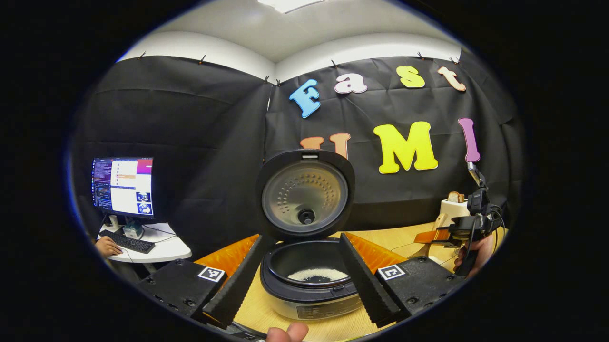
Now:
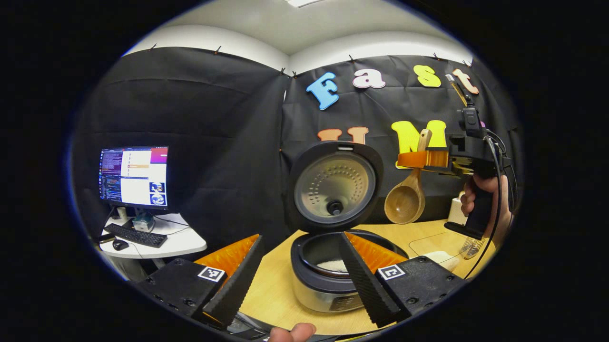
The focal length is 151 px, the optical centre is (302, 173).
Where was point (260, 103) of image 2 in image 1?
[243, 113]
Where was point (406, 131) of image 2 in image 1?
[389, 134]
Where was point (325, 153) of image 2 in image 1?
[289, 162]
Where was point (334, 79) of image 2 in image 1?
[316, 86]
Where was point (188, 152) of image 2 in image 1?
[173, 162]
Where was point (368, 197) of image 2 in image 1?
[341, 205]
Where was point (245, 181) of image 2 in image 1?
[229, 191]
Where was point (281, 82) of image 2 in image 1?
[264, 91]
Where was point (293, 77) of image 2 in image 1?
[277, 85]
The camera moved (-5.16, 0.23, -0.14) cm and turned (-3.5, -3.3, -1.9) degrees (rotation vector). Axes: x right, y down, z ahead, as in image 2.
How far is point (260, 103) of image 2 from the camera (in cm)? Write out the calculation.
In image 1: (243, 113)
Lens distortion: too large to triangulate
Depth ≈ 90.9 cm
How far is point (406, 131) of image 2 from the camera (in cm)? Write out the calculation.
In image 1: (389, 134)
Lens distortion: too large to triangulate
Depth ≈ 62.1 cm
